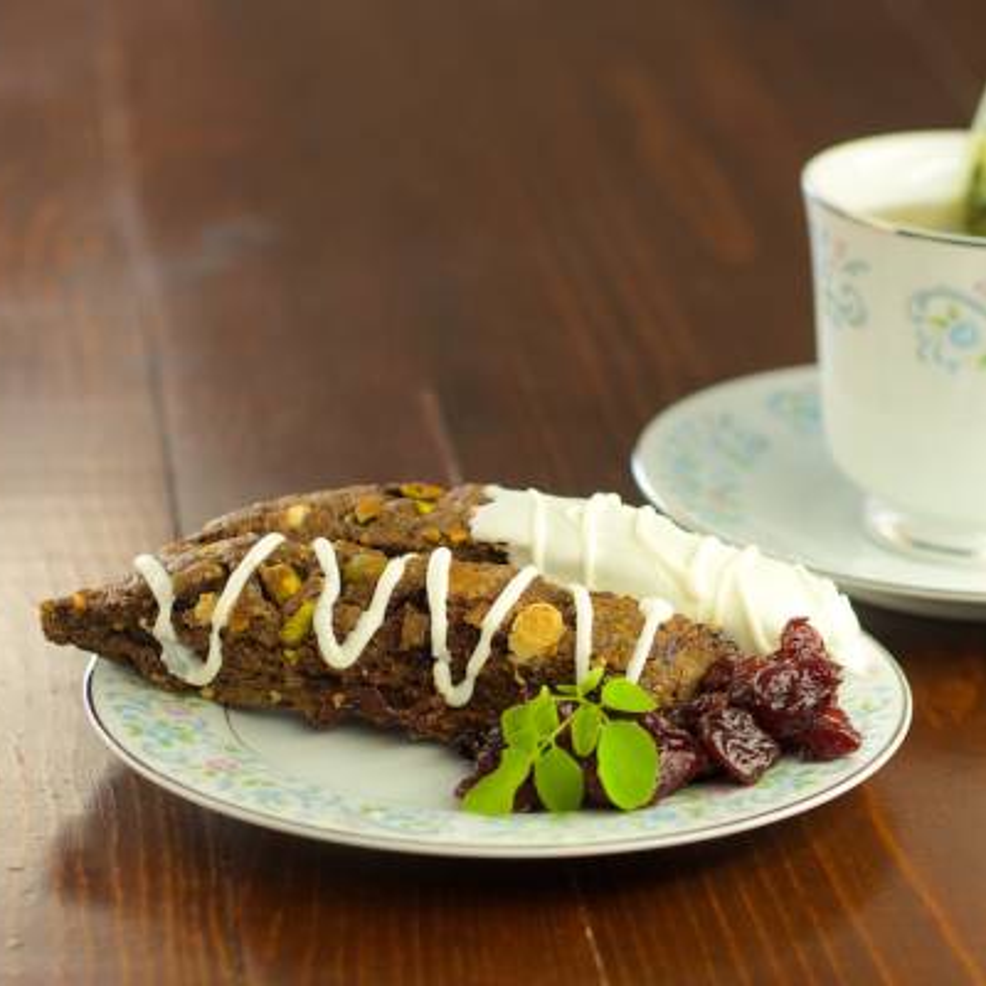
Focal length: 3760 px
The direct distance between the white teacup at (982,353) and the white ceramic plate at (425,777) works out to 167 mm.
From the look of it, the white ceramic plate at (425,777) is 706 mm from the camera.
Of the pair point (50,255) and point (40,674), the one farther out is point (50,255).
The distance from point (40,674) to the dark brown scone at (398,642) is 92 mm.
